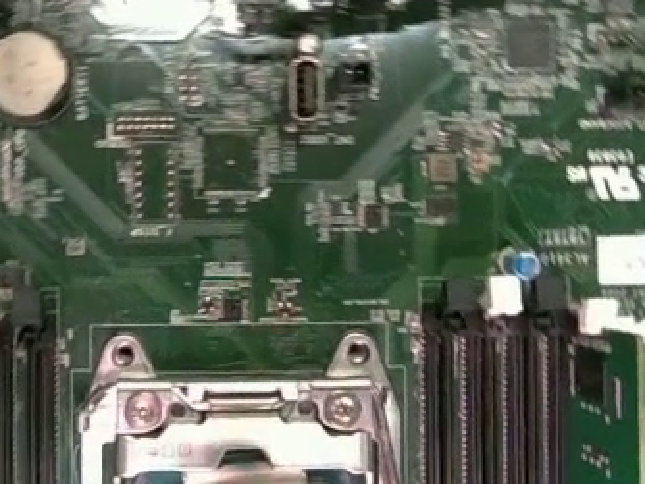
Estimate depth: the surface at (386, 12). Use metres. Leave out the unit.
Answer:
0.190
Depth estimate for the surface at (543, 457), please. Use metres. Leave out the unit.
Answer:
0.192
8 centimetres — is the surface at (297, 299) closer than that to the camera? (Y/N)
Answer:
N.
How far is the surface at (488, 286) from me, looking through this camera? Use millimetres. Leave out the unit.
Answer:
176
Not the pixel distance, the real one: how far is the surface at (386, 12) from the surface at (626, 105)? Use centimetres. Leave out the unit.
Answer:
6.4
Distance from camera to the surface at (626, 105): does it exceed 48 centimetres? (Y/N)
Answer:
N.
